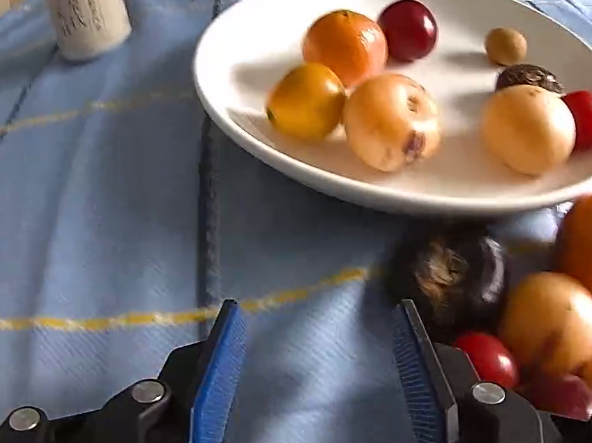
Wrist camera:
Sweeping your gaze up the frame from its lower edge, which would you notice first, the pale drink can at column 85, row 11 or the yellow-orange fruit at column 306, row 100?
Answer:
the yellow-orange fruit
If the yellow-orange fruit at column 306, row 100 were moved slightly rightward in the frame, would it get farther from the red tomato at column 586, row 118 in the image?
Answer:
no
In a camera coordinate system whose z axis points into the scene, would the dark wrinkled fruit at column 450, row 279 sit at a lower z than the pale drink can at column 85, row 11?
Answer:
yes
